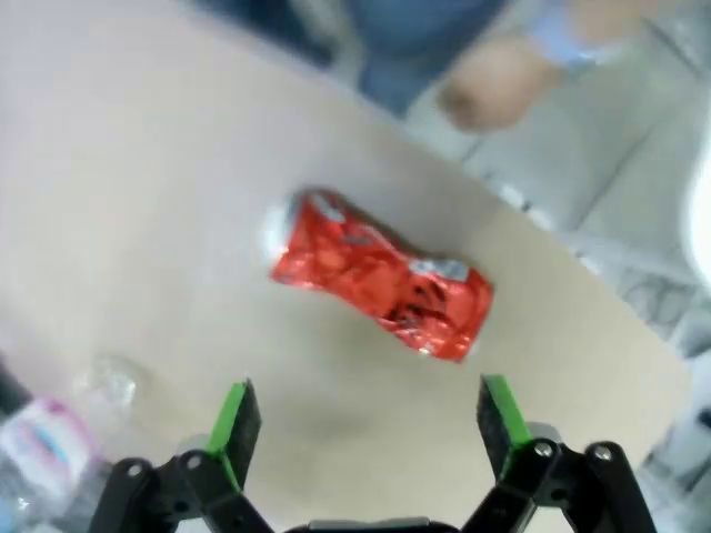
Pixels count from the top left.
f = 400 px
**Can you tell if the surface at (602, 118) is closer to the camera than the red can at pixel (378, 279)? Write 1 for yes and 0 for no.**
0

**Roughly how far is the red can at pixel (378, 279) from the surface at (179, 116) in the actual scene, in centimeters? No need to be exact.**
17

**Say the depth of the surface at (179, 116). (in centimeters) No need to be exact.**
23

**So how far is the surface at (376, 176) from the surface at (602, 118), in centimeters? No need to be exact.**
121

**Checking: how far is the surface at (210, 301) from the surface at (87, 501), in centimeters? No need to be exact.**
23

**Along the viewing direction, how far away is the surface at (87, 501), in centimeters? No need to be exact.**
26

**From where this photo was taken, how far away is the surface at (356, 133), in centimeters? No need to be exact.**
23

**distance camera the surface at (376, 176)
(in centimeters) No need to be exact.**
24

